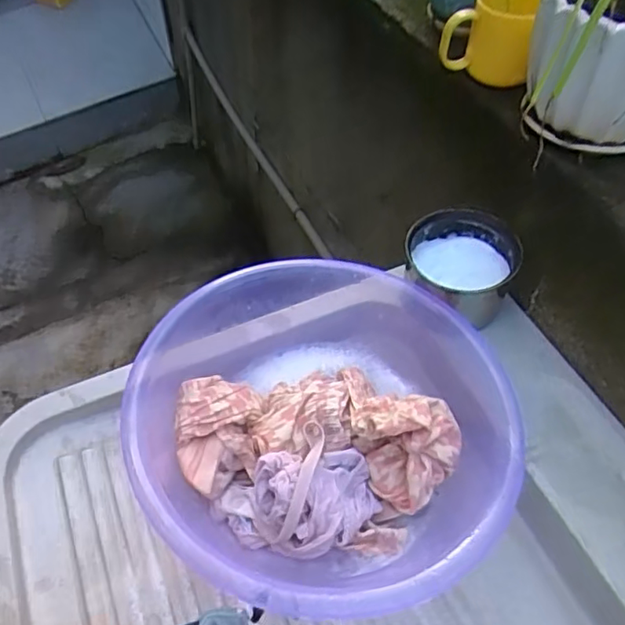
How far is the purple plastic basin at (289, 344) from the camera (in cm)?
52.4
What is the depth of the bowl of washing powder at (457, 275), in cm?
58.8
